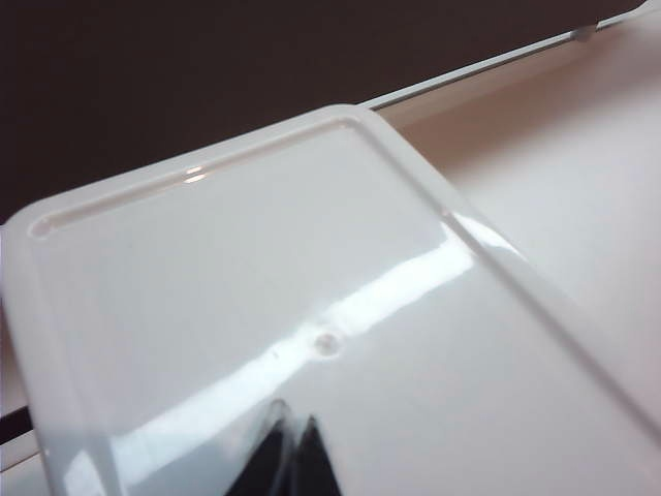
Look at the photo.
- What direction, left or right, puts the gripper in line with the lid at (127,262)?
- left
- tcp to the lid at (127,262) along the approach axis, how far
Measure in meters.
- around 0.044 m
